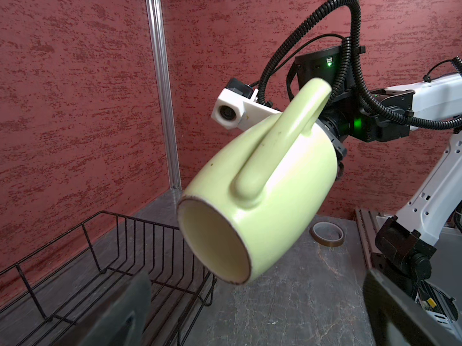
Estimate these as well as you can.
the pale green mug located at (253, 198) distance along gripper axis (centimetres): 2.9
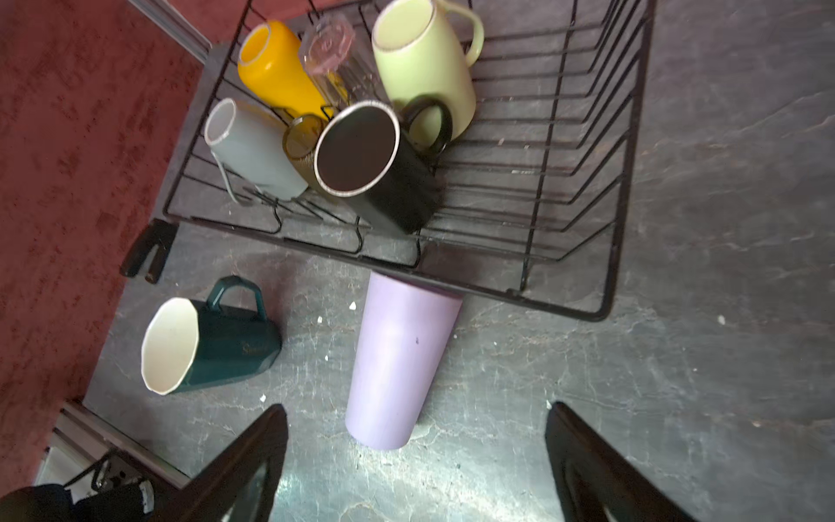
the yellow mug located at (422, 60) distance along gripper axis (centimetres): 21.7
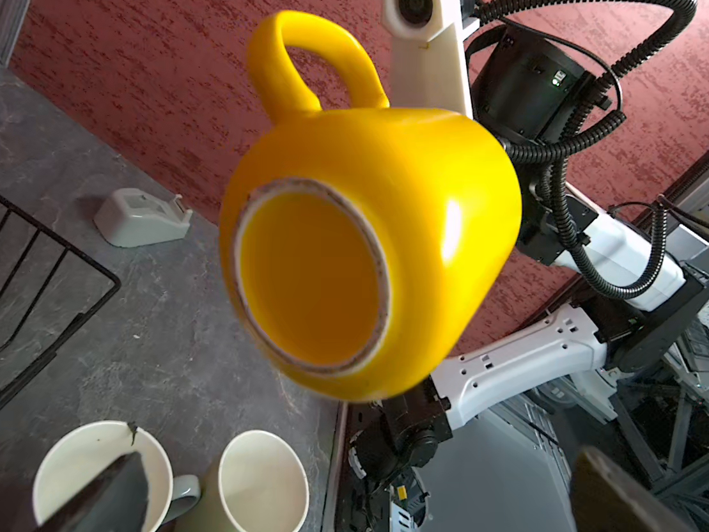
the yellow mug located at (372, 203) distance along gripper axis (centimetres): 3.2
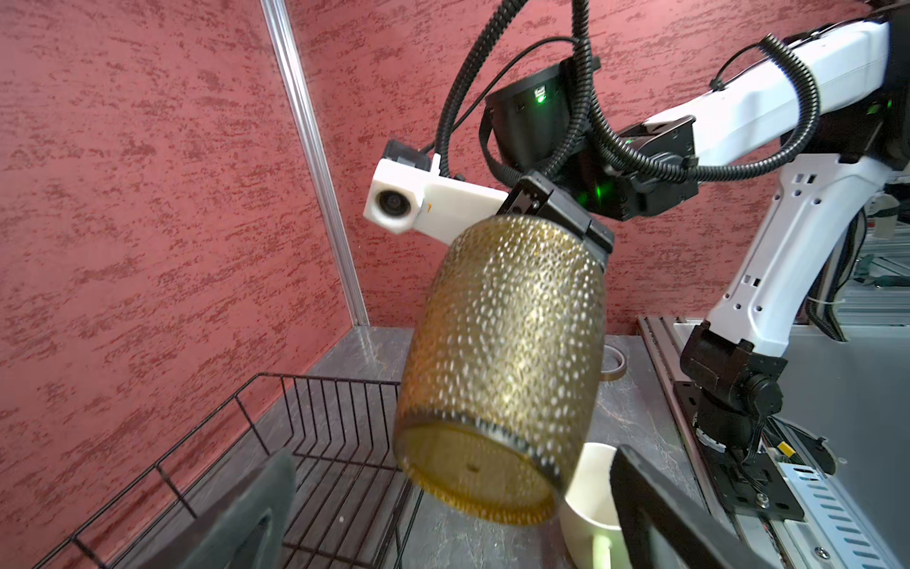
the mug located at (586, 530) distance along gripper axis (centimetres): 9.3
